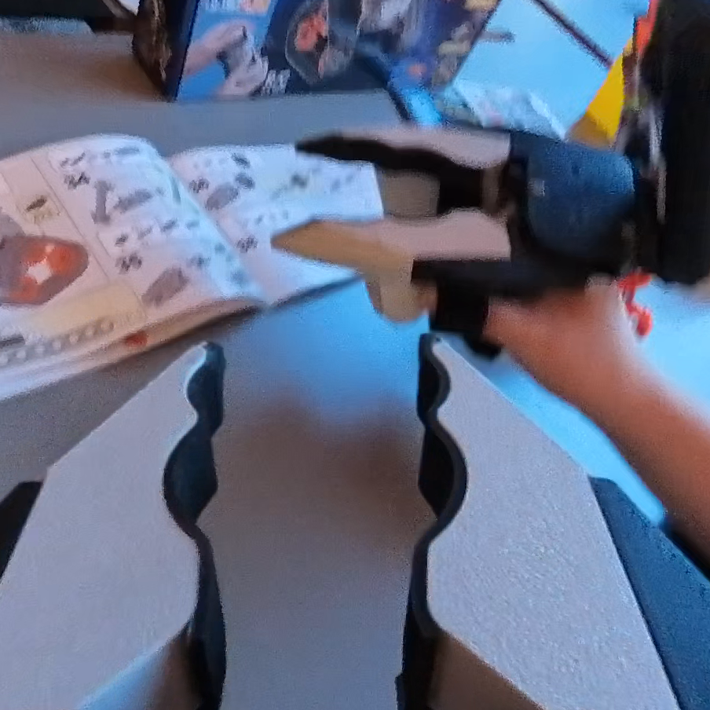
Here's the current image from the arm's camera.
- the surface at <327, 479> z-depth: 12.4 inches
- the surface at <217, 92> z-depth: 18.6 inches
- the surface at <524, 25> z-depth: 35.2 inches
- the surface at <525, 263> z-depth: 10.6 inches
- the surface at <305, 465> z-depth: 12.4 inches
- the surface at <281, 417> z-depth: 12.9 inches
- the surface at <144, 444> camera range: 3.8 inches
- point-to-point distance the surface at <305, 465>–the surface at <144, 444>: 8.7 inches
